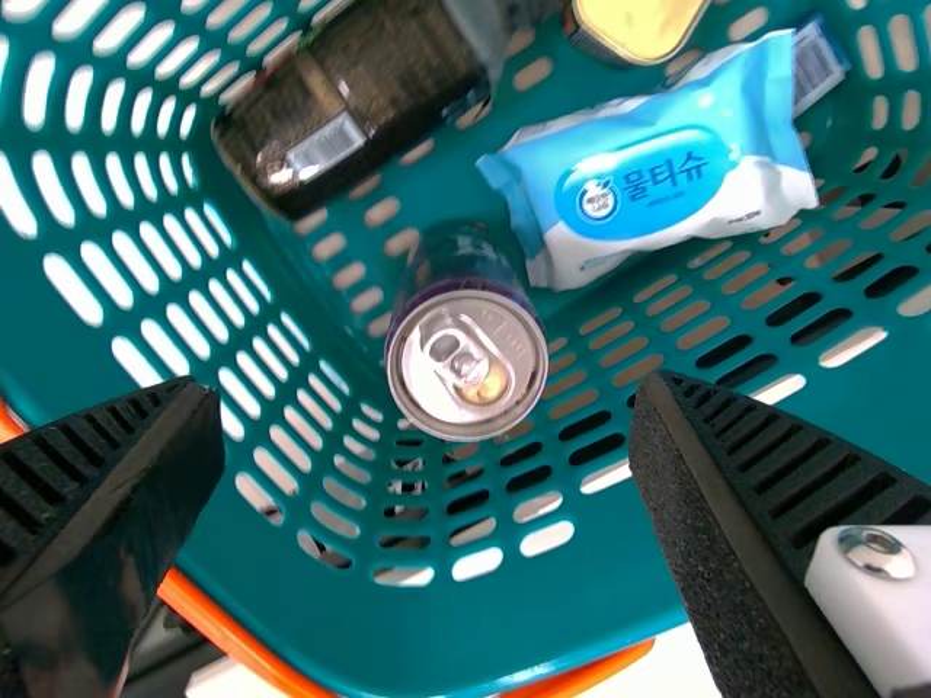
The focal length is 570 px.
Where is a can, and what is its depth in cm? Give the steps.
Pixel: (467, 356)
Endpoints: (386, 368), (528, 301)
Apparent size = sqrt((528 - 386)^2 + (368 - 301)^2) = 157 px
Physical size ≈ 5.2 cm
Distance = focal length * physical size / apparent size = 570 * 5.2 / 157 = 18.9 cm
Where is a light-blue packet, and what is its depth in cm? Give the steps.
Pixel: (621, 178)
Endpoints: (510, 214), (792, 123)
Apparent size = sqrt((792 - 510)^2 + (214 - 123)^2) = 296 px
Physical size ≈ 13.8 cm
Distance = focal length * physical size / apparent size = 570 * 13.8 / 296 = 26.6 cm
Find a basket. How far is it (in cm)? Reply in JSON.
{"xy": [380, 559], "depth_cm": 23.8}
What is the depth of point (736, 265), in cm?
28.0
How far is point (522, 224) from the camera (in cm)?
30.6
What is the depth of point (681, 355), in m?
0.25
